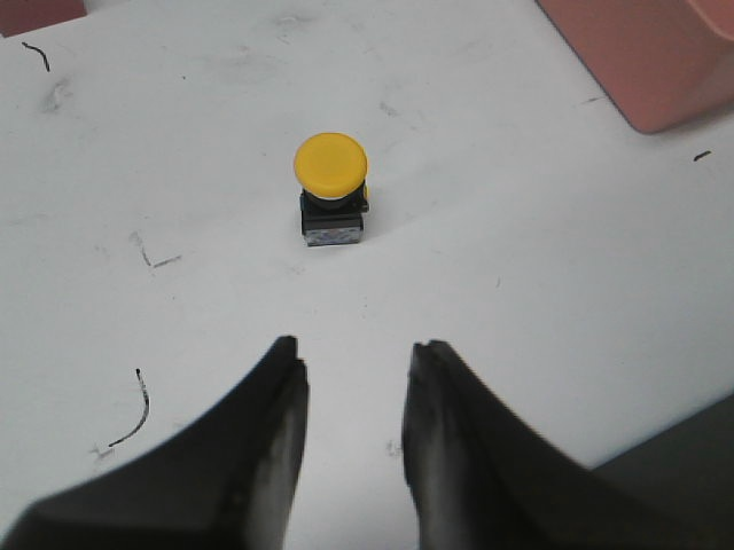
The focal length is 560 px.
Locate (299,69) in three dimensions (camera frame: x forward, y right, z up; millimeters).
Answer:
(407, -49, 130)

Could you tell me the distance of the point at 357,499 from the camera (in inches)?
11.57

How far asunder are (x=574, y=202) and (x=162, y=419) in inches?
11.13

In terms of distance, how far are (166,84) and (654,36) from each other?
31.7 centimetres

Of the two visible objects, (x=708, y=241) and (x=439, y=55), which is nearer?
(x=708, y=241)

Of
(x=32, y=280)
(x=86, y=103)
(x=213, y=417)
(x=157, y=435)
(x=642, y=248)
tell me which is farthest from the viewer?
(x=86, y=103)

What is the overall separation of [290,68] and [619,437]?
0.319m

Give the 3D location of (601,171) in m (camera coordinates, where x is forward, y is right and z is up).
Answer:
(0.380, 0.157, 0.053)

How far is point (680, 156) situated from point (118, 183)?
374mm

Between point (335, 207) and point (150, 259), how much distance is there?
123mm

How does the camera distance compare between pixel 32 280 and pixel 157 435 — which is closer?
pixel 157 435

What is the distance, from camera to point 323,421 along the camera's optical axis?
309mm

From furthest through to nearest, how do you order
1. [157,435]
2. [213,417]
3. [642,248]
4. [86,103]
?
[86,103], [642,248], [157,435], [213,417]

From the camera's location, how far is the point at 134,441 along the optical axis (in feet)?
0.987

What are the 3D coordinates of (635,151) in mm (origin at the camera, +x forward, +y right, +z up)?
(387, 183, 67)

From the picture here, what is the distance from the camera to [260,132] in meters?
0.384

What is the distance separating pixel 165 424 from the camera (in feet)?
1.001

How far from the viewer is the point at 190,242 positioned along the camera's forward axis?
0.349 m

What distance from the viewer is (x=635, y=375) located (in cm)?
32.6

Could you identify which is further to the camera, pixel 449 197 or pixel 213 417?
pixel 449 197

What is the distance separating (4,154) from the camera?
0.369 metres

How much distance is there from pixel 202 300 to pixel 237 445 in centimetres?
27.0

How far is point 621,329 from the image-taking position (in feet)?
1.103
